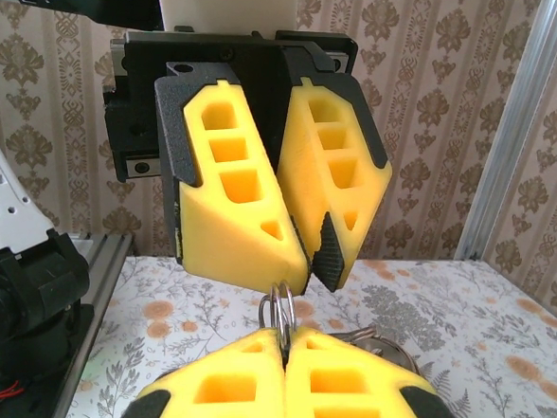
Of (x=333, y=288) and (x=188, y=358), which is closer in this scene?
(x=333, y=288)

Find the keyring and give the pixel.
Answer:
[279,313]

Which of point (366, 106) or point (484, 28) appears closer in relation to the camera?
point (366, 106)

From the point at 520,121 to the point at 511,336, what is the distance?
419 mm

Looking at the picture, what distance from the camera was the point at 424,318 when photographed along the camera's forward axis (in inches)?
22.22

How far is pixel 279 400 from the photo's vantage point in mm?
61

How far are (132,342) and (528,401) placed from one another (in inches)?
18.88

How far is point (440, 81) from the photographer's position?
2.247 ft

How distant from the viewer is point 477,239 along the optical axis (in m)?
0.818

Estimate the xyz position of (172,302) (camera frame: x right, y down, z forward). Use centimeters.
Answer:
(-15.0, 13.3, 52.6)

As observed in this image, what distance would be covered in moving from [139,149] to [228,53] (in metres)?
0.052

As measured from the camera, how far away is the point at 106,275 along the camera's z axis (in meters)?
0.565

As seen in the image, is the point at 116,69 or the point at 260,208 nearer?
the point at 260,208

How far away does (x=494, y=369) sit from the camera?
1.576 ft

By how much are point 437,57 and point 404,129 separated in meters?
0.139

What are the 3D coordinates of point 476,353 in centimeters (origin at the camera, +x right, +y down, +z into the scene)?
(27.2, 19.8, 50.5)

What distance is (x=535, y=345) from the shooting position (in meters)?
0.533

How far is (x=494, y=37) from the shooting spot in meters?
0.671
